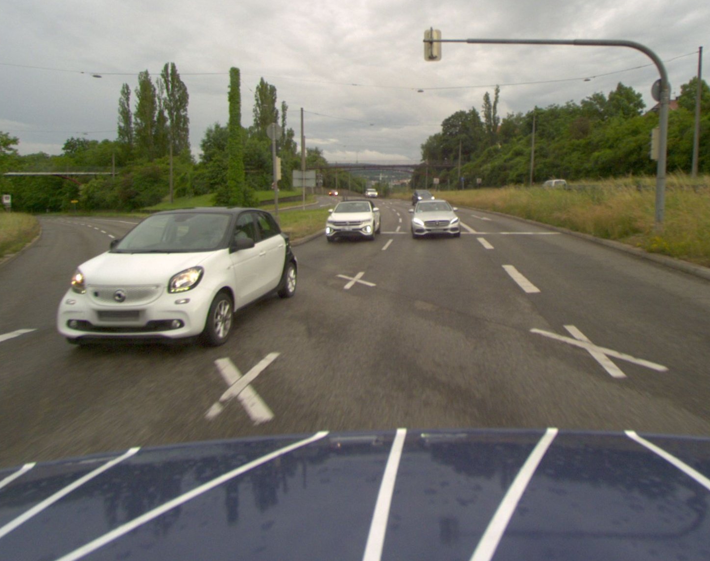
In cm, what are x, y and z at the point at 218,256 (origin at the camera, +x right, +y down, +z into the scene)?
(-155, -31, 544)

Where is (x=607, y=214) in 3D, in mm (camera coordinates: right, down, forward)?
(8346, -2111, 13667)

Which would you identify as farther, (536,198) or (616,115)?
(616,115)

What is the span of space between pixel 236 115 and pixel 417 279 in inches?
1178

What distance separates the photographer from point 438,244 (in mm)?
15441

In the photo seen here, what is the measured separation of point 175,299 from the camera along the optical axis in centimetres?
493

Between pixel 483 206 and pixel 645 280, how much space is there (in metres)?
27.5

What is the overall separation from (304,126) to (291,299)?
175ft

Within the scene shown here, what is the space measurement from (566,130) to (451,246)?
69.0m

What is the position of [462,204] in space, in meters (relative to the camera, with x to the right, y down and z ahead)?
(10.53, -7.28, 41.64)

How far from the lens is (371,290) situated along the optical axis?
8.53 m

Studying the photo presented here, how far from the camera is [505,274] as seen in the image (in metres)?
9.71

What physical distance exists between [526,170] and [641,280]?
62.4 m

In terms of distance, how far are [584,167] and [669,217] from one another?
44.7 m

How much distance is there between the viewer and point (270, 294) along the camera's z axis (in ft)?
21.9

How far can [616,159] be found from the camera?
148 ft

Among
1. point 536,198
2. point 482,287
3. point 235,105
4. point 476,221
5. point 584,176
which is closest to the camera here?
point 482,287

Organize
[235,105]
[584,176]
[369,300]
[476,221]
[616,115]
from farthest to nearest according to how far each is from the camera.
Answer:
[616,115] > [584,176] > [235,105] > [476,221] > [369,300]

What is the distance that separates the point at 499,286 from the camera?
329 inches

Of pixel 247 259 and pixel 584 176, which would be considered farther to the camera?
pixel 584 176

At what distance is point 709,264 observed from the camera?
8190mm

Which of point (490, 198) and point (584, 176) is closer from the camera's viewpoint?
point (490, 198)

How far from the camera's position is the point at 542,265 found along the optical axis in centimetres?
1039
